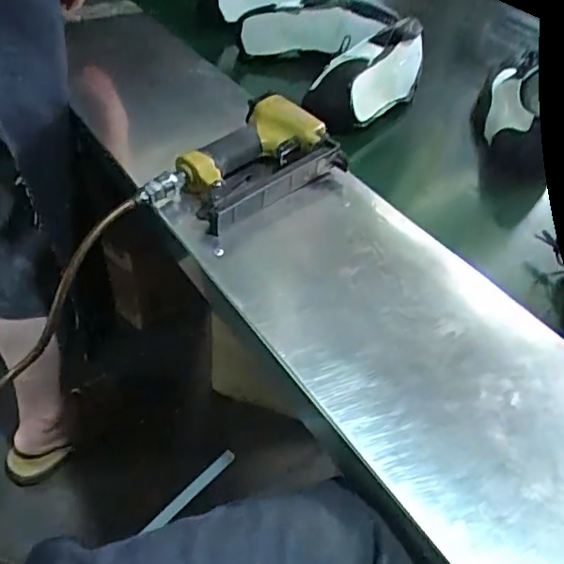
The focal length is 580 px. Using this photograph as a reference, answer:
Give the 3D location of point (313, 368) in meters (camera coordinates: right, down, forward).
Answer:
(0.026, 0.070, 0.470)

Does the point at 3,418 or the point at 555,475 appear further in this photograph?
the point at 3,418

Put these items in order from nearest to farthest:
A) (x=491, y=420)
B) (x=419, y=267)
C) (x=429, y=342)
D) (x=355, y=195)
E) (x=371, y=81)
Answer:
(x=491, y=420) < (x=429, y=342) < (x=419, y=267) < (x=355, y=195) < (x=371, y=81)

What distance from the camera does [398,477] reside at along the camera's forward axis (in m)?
0.407

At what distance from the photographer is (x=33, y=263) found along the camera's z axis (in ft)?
2.811

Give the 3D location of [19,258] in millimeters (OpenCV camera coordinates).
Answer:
(-390, -34, 860)

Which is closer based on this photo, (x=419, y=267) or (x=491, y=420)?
(x=491, y=420)

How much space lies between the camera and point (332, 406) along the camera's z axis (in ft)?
1.457

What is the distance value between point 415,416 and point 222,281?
0.702 ft

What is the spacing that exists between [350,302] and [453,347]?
96 mm

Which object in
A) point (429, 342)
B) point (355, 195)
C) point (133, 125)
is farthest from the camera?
point (133, 125)

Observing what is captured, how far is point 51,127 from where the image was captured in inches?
27.88

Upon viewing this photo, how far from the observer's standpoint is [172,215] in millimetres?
624

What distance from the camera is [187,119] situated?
1.014 metres

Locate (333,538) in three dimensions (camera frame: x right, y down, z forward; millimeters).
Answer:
(34, 172, 389)

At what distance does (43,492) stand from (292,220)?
0.875 m

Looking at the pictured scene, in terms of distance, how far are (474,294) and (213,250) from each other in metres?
0.251

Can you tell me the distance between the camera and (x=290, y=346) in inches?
19.12

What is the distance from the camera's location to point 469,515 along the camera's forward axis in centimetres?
38.6

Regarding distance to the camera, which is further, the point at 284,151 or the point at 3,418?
the point at 3,418

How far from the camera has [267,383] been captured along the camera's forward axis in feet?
3.938

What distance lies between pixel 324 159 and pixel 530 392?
328 millimetres

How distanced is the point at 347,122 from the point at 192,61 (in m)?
0.253
